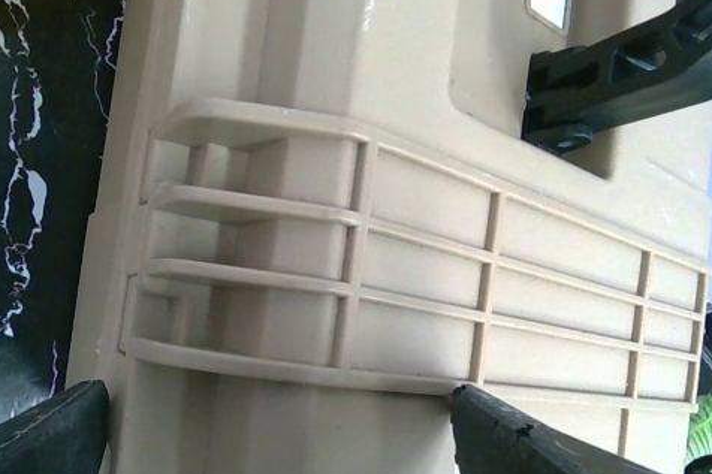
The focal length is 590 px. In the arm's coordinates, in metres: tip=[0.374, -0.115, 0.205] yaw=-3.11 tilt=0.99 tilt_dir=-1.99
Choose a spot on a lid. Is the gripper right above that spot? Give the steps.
Lid: pixel (401, 332)
Where the gripper would land: (276, 396)
Offset right in the picture ≈ 0.022 m
Offset up in the picture ≈ 0.017 m
Picture right, in the arm's axes = (cos(yaw), sin(yaw)) = (cos(-3.11), sin(-3.11)) = (-1.000, -0.032)
Picture up, in the arm's axes = (-sin(yaw), cos(yaw)) = (0.032, -1.000)
Move = offset right * picture right + offset up * picture up = 0.022 * (-1.000, -0.032) + 0.017 * (0.032, -1.000) = (-0.021, -0.018) m
Target = tip + move = (0.374, -0.115) + (-0.021, -0.018) = (0.353, -0.133) m
Distance to move = sqrt((-0.021)^2 + (-0.018)^2) = 0.028 m
Lined up (within 0.02 m)? 0.028 >= 0.02, so no
